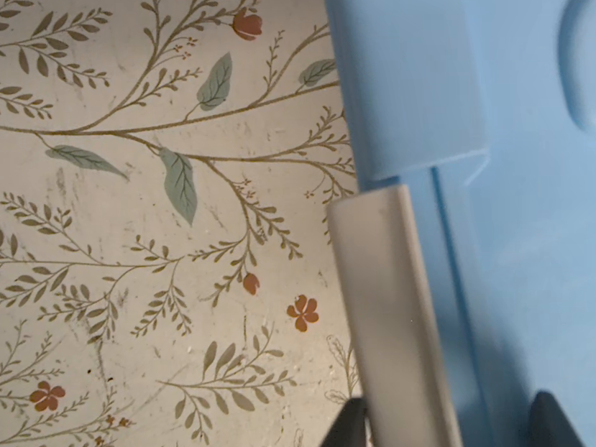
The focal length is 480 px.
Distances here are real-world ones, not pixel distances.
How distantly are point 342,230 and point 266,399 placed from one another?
0.209m

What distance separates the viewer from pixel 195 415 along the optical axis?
0.961 feet

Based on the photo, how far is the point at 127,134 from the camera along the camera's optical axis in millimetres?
290

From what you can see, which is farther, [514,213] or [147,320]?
[147,320]

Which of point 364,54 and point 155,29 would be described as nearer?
point 364,54

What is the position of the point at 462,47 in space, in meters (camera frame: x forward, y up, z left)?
(0.088, 0.032, -0.032)

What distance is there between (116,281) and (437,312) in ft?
0.763

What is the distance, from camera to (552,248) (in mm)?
89

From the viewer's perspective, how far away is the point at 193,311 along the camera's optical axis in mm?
290

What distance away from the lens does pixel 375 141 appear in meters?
0.094

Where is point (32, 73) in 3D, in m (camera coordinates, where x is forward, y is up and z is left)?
(0.296, 0.076, 0.131)

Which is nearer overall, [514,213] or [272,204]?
[514,213]

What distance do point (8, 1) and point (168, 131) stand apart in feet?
0.335

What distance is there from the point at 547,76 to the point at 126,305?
0.834 ft

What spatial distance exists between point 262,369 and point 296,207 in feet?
0.265

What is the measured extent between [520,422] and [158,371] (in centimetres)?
23.1

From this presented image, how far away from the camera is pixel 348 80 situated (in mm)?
97

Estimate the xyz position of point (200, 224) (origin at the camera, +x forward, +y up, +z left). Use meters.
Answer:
(0.287, 0.001, 0.047)

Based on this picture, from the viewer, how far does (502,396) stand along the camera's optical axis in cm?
9.3

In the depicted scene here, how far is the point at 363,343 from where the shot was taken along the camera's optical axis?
0.096 metres

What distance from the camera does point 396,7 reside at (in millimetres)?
90
